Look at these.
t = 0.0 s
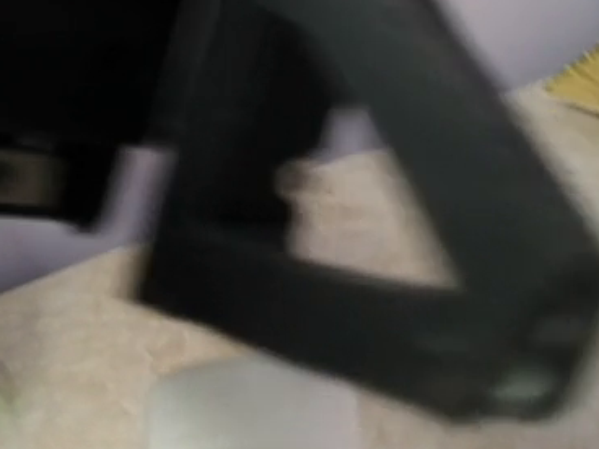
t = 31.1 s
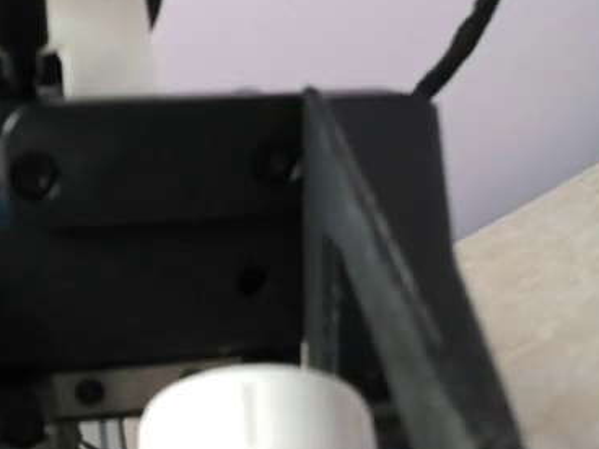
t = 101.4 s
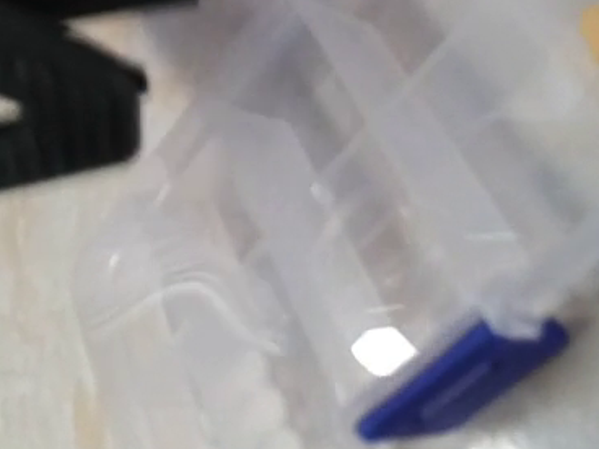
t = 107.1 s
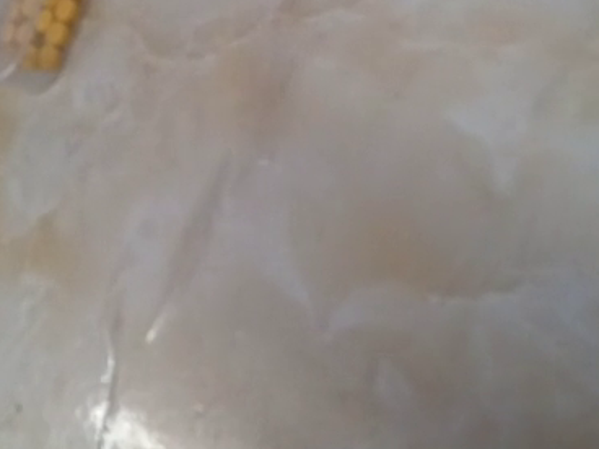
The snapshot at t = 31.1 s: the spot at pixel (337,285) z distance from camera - 12.7 centimetres.
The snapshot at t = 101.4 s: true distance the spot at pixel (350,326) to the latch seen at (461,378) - 3.7 centimetres.
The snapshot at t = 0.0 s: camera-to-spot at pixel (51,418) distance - 52.2 centimetres.
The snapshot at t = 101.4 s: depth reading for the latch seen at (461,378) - 10.3 centimetres.
